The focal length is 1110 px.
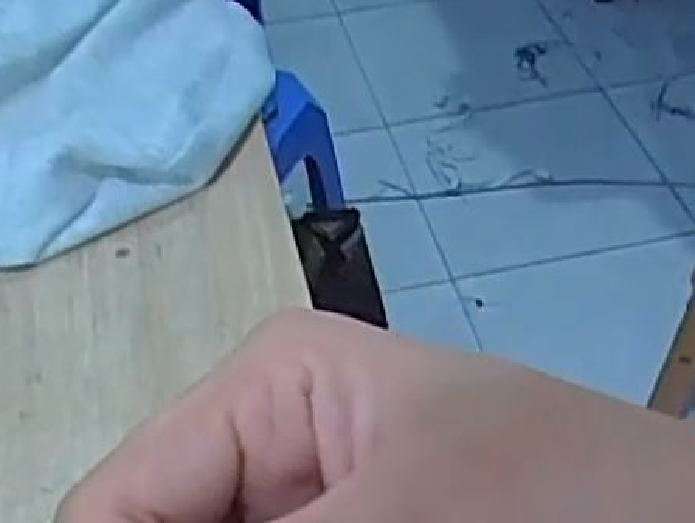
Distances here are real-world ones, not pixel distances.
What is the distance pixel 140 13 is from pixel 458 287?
981 millimetres

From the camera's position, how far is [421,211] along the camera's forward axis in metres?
1.697

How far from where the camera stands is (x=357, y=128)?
178.0cm

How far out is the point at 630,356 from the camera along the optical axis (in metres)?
1.749

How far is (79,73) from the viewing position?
0.666 metres

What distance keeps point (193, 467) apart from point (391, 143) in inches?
63.65

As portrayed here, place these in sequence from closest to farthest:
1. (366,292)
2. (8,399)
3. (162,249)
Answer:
(8,399) < (162,249) < (366,292)

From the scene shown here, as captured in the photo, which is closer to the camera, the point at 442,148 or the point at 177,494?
the point at 177,494

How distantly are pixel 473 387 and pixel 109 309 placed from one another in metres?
0.394

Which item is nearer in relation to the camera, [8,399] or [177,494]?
[177,494]

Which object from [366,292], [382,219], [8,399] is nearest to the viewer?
[8,399]

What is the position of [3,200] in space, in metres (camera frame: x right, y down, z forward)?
(-0.176, -0.031, 0.564)

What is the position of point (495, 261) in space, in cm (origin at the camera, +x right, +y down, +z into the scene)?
(21.6, 0.0, 162.5)

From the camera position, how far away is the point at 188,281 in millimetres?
561

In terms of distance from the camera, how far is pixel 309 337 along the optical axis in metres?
0.184

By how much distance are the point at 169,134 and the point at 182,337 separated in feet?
0.381

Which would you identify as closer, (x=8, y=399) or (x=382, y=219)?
(x=8, y=399)

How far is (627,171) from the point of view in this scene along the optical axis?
173.4 cm

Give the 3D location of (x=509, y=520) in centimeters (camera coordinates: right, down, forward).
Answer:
(2.3, 3.6, 15.9)

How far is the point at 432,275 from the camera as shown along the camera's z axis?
1614 millimetres

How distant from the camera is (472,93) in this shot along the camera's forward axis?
1835mm

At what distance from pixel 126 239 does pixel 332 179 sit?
2.472ft

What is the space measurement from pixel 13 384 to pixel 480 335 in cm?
122.6
